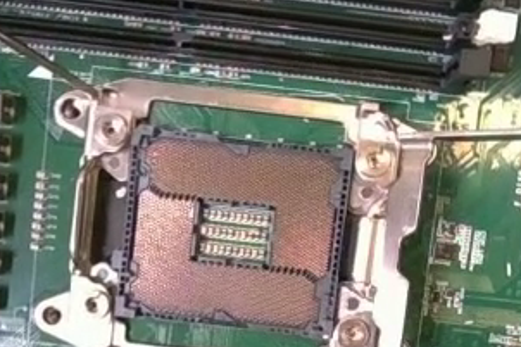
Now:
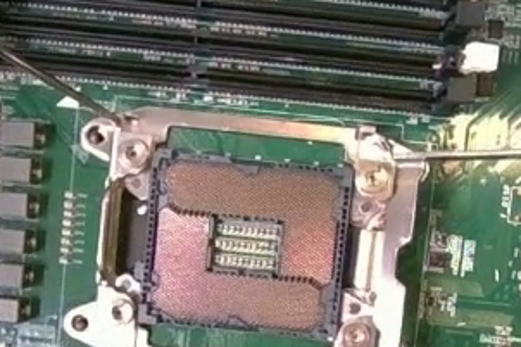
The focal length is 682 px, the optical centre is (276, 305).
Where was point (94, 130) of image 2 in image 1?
[68, 103]
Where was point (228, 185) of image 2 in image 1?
[216, 167]
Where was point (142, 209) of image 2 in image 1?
[121, 192]
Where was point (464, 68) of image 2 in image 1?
[478, 39]
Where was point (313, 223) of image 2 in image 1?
[308, 209]
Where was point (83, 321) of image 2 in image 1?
[55, 314]
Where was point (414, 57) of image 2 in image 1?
[423, 27]
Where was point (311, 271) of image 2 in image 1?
[305, 262]
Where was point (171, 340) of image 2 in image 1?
[151, 336]
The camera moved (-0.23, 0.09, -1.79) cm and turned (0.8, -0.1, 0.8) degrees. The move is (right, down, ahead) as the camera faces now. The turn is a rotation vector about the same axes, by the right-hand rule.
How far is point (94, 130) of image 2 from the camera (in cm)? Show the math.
Match in image 1: (68, 103)
Lens distortion: small
With the camera's turn undone = (68, 103) rotated by (-0.8, 0.1, -0.8) degrees = (67, 116)
Parallax in x = 67 - 94 = -27 px
Pixels from centre = 67 - 276 = -209 px
Depth = (focal length * move right - pixels from centre * move ahead) / parallax = (682 * (-0.23) - (-209) * (-1.79)) / (-27) = (-156.86 - 374.11) / (-27) = -530.97 / (-27) = 19.7 cm
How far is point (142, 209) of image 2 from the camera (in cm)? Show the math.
Match in image 1: (121, 192)
Lens distortion: small
With the camera's turn undone = (121, 192) rotated by (-0.8, 0.1, -0.8) degrees = (121, 204)
Parallax in x = 121 - 142 = -21 px
Pixels from centre = 121 - 276 = -155 px
Depth = (focal length * move right - pixels from centre * move ahead) / parallax = (682 * (-0.23) - (-155) * (-1.79)) / (-21) = (-156.86 - 277.45) / (-21) = -434.31 / (-21) = 20.7 cm
